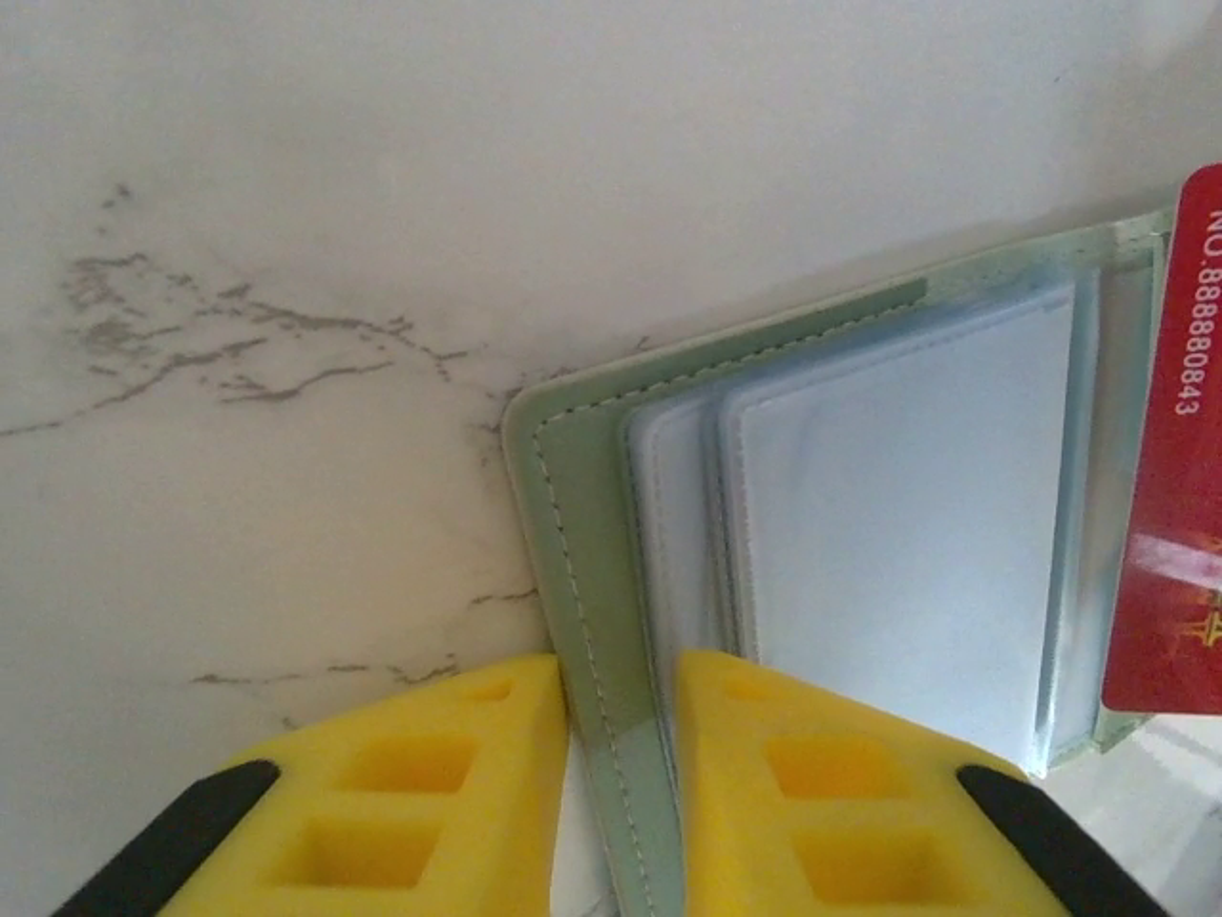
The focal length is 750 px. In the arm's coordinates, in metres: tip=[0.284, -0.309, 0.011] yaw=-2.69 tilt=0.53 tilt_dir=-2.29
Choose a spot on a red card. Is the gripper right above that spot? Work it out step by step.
Red card: at (1165, 660)
Spot straight below the gripper: (616, 688)
Offset right in the picture ≈ 0.084 m
Offset up in the picture ≈ -0.007 m (as if seen from straight overhead; perspective puts the point's pixel above the landing spot)
Picture right, in the arm's axes = (cos(yaw), sin(yaw)) = (cos(-2.69), sin(-2.69)) = (-0.900, -0.436)
Picture up, in the arm's axes = (-sin(yaw), cos(yaw)) = (0.436, -0.900)
Move = offset right · picture right + offset up · picture up = 0.084 · (-0.900, -0.436) + (-0.007) · (0.436, -0.900) = (-0.079, -0.030) m
Target = tip + move = (0.284, -0.309) + (-0.079, -0.030) = (0.205, -0.339) m
Length of the move = √((-0.079)² + (-0.030)²) = 0.085 m
Lined up (within 0.02 m)? 0.085 ≥ 0.02, so no
